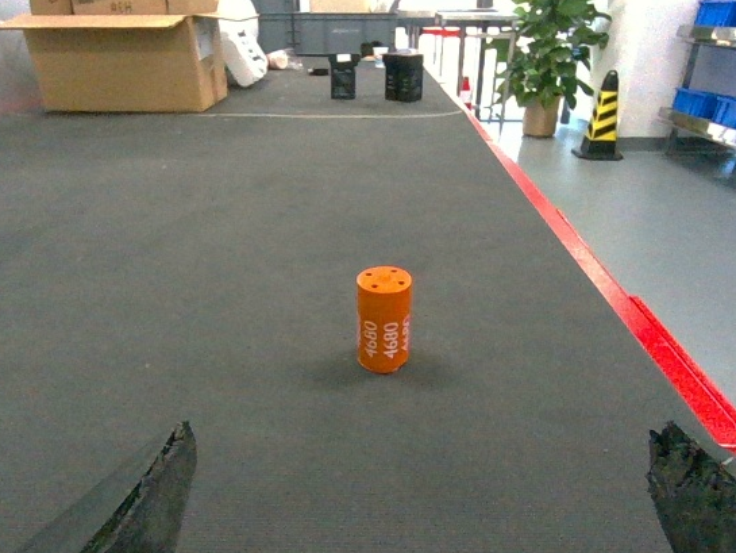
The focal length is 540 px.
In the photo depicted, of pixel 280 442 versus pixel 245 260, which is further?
pixel 245 260

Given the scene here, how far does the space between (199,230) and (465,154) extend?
57.3 cm

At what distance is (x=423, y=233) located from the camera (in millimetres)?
731

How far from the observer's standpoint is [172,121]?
1390 millimetres

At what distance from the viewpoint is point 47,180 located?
937 mm

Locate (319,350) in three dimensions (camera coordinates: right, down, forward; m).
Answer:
(-0.043, 0.065, 0.472)

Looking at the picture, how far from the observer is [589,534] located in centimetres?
31.2

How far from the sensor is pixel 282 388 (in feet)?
1.395

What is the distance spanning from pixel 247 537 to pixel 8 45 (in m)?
1.758

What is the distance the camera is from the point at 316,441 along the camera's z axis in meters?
0.375

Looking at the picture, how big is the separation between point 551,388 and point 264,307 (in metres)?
0.282

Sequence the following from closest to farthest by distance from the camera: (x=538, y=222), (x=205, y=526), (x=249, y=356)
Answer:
(x=205, y=526)
(x=249, y=356)
(x=538, y=222)

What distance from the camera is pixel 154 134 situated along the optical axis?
49.10 inches

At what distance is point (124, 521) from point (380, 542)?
26.4cm

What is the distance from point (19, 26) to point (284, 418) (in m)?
1.420

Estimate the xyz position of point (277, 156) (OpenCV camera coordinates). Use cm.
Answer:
(-18.0, -23.8, 107.3)

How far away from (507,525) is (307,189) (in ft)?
2.198

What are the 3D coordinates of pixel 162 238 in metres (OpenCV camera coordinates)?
(-0.271, -0.050, 0.707)

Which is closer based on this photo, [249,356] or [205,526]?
[205,526]

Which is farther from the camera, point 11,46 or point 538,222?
point 11,46

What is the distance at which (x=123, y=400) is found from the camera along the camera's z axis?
1.361 ft

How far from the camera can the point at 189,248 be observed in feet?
2.229

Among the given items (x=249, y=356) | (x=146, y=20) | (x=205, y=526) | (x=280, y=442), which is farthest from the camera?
(x=146, y=20)
